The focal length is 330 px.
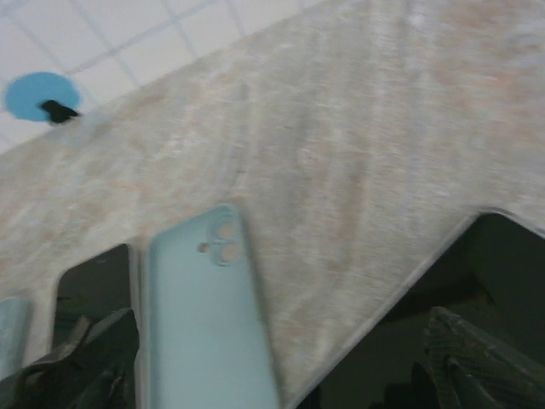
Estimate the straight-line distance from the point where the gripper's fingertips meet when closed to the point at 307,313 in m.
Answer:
0.094

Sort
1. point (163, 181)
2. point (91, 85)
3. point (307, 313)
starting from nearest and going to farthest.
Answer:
point (307, 313)
point (163, 181)
point (91, 85)

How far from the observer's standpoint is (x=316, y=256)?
200mm

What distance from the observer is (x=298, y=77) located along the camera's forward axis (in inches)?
11.35

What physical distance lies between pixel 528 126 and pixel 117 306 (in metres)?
0.279

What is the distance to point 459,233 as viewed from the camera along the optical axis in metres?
0.166

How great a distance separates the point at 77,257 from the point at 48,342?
67 millimetres

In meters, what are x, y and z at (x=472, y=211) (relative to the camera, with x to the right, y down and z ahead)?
(0.108, 0.004, 0.181)

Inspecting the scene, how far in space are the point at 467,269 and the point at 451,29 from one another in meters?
0.199

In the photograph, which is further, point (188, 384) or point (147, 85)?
point (147, 85)

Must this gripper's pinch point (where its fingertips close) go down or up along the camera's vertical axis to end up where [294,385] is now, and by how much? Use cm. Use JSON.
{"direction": "down", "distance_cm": 5.7}

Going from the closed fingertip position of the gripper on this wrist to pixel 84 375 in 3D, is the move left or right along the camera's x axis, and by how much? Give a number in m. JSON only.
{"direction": "left", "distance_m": 0.043}

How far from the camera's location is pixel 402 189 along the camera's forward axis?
7.95 inches

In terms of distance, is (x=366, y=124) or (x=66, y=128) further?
(x=66, y=128)

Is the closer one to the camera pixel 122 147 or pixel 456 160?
pixel 456 160

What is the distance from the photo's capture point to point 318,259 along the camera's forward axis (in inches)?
7.80

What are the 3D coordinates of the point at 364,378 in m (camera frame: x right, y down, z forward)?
(0.040, 0.077, 0.147)

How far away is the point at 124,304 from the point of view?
0.218 m

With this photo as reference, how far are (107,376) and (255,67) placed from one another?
295 mm

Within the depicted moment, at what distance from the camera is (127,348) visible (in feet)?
0.294

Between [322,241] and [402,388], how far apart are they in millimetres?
88

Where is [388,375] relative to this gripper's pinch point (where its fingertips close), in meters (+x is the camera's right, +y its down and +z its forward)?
(0.047, 0.040, 0.050)

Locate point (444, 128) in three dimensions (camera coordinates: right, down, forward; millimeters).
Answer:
(108, -49, 213)

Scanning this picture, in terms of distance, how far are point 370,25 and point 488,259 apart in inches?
9.04

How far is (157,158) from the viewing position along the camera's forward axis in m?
0.301

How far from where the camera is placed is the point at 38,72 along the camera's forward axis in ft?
1.191

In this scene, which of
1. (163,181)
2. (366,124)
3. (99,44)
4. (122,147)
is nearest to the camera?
(366,124)
